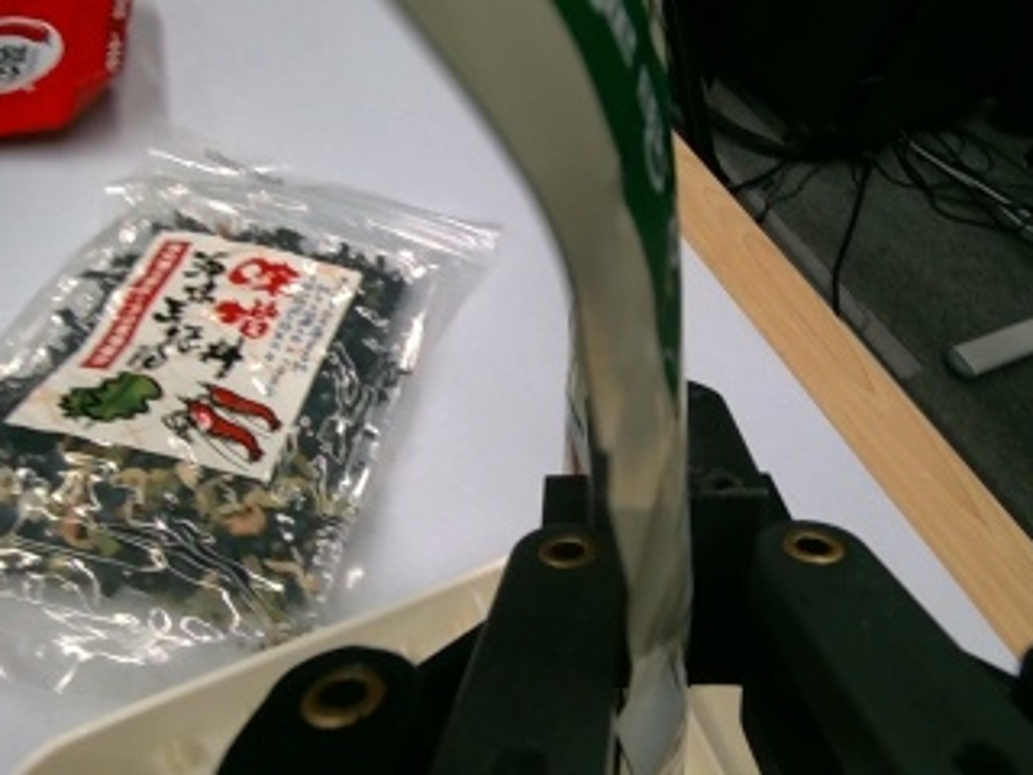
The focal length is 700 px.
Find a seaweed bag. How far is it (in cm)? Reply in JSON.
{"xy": [140, 473], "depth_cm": 26.5}
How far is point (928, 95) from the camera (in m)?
1.645
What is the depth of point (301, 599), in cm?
26.2
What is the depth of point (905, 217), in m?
1.606
